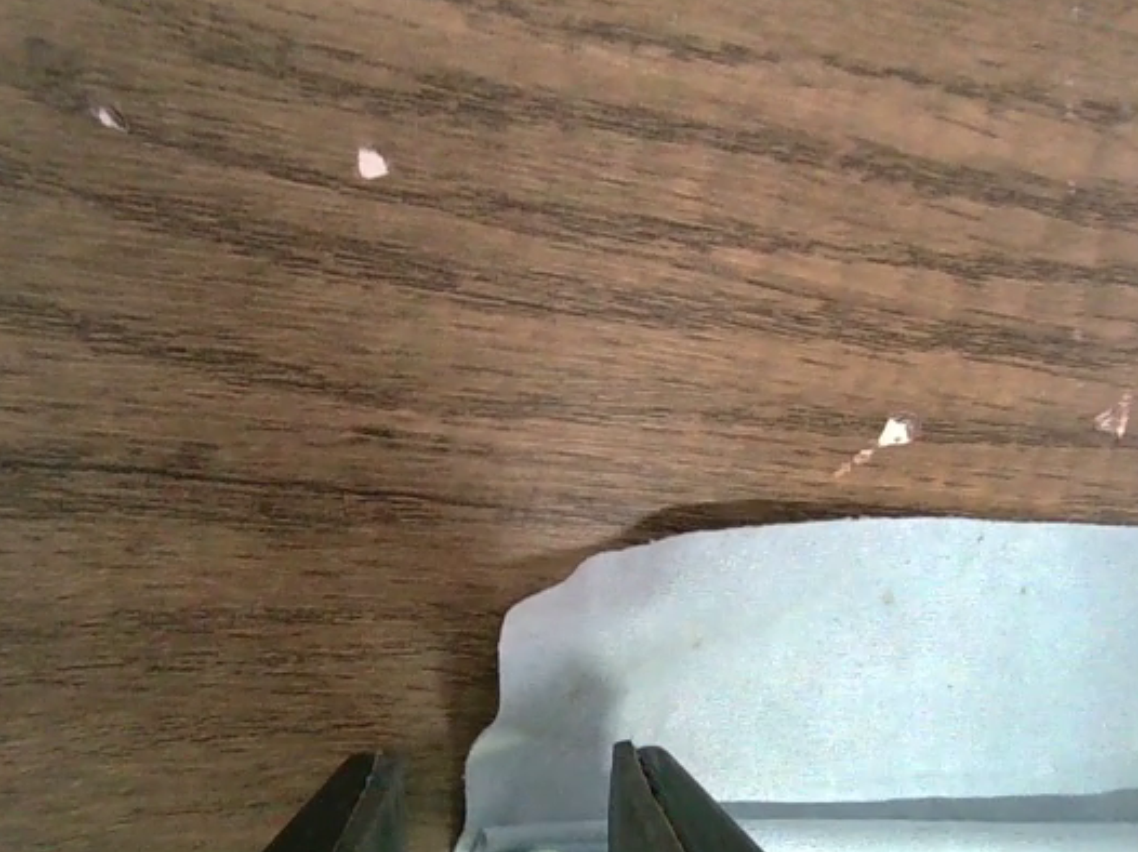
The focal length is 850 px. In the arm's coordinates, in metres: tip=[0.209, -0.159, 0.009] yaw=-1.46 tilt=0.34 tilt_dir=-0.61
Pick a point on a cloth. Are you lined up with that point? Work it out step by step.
Cloth: at (935, 708)
Going straight down, the gripper lands at: (502, 782)
Gap right in the image ≈ 0.059 m
Gap up in the image ≈ 0.002 m
Image right, in the arm's axes = (cos(yaw), sin(yaw)) = (cos(-1.46), sin(-1.46)) = (0.111, -0.994)
Image up, in the arm's axes = (-sin(yaw), cos(yaw)) = (0.994, 0.111)
Move = gap right · image right + gap up · image up = 0.059 · (0.111, -0.994) + 0.002 · (0.994, 0.111) = (0.009, -0.058) m
Goal = tip + move = (0.209, -0.159) + (0.009, -0.058) = (0.218, -0.217) m
Distance to move = √(0.009² + (-0.058)²) = 0.059 m
Lined up (within 0.02 m)? 0.059 ≥ 0.02, so no
